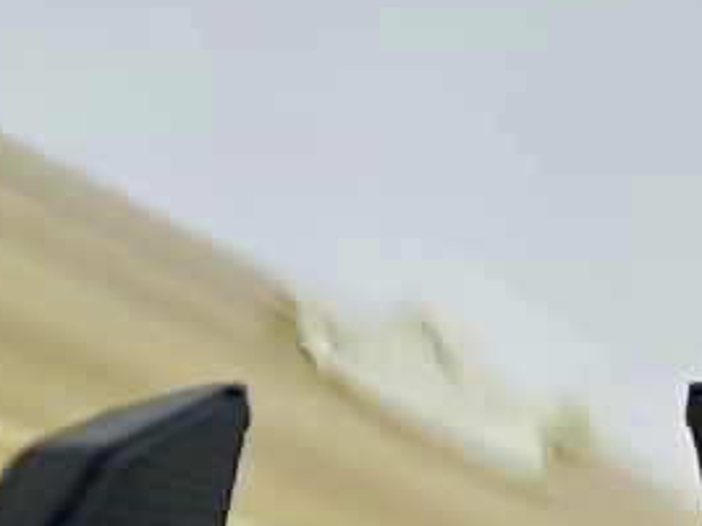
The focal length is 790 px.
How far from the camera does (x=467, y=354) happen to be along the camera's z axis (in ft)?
2.00

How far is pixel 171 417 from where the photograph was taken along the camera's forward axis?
81mm

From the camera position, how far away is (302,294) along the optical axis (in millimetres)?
595

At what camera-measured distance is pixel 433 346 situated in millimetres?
601

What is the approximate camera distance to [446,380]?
0.58 meters

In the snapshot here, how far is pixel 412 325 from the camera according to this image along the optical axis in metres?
0.61

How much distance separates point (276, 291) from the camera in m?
0.59
